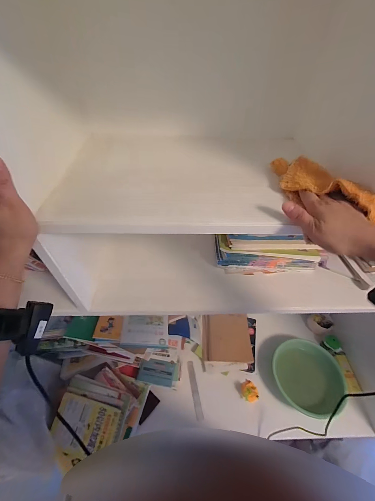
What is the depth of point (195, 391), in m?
0.942
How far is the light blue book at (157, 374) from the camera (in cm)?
91.2
